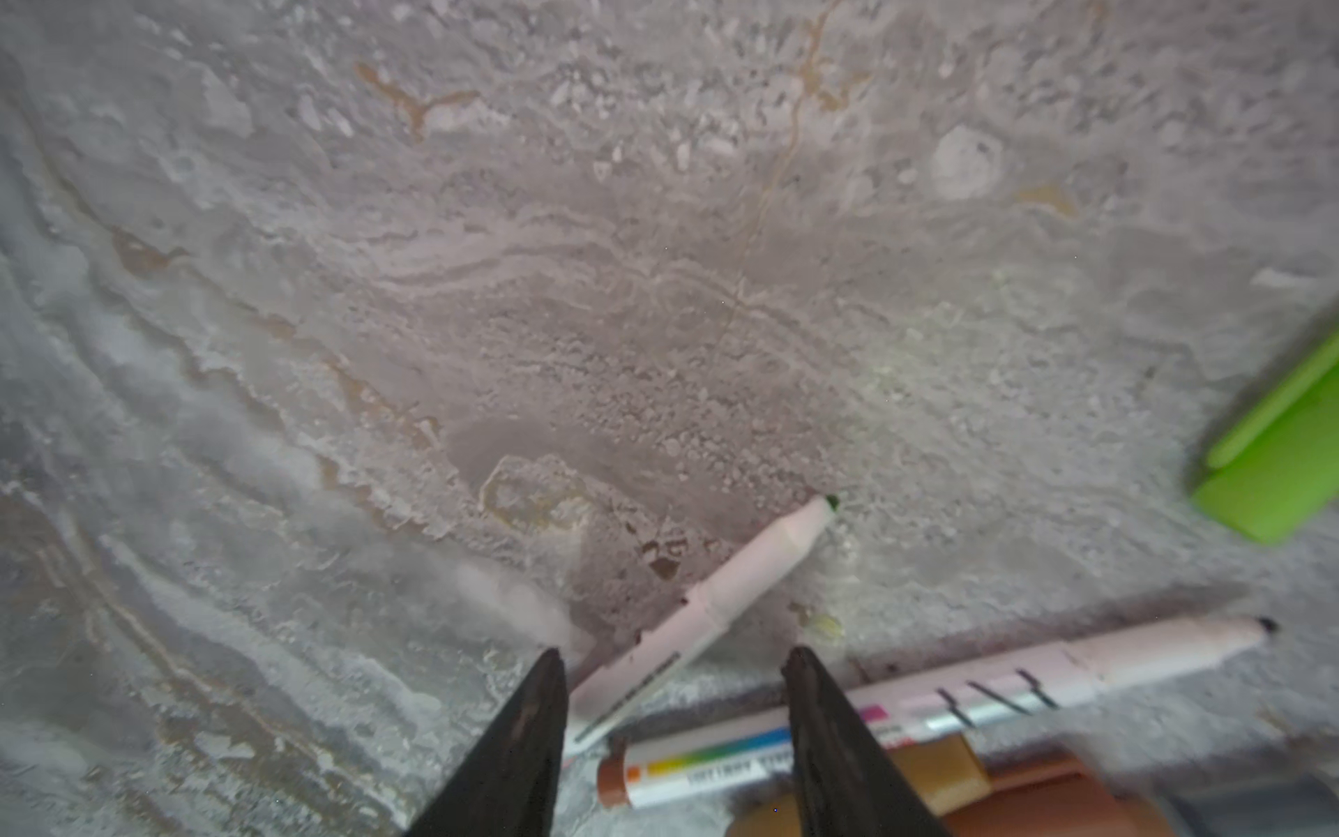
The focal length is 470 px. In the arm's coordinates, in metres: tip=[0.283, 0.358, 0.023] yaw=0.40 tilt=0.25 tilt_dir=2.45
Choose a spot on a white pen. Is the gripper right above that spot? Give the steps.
White pen: pixel (621, 684)
Going straight down, the gripper lands at: (672, 649)
Error right in the image ≈ -0.012 m
Error up in the image ≈ -0.010 m
Image right, in the arm's axes = (cos(yaw), sin(yaw)) = (cos(0.40), sin(0.40)) = (0.921, 0.389)
Image up, in the arm's axes = (-sin(yaw), cos(yaw)) = (-0.389, 0.921)
Move = error right × image right + error up × image up = -0.012 × (0.921, 0.389) + (-0.010) × (-0.389, 0.921) = (-0.007, -0.014) m
Target = tip + move = (0.283, 0.358) + (-0.007, -0.014) = (0.276, 0.344) m
Distance to move = √((-0.007)² + (-0.014)²) = 0.016 m
Lined up (within 0.02 m)? 0.016 < 0.02, so yes
